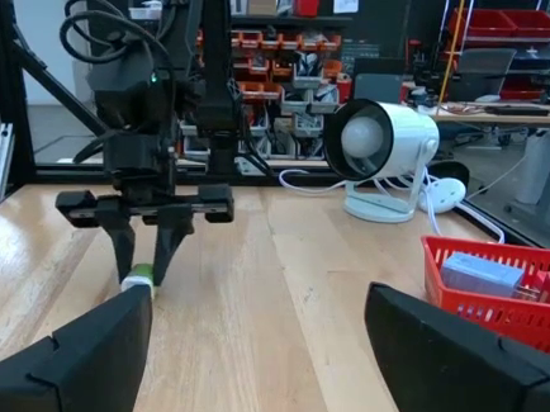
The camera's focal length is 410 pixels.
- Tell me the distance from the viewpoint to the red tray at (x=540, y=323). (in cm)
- 30.7 cm
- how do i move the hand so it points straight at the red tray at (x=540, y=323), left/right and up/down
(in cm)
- Right 23.4 cm; down 12.0 cm
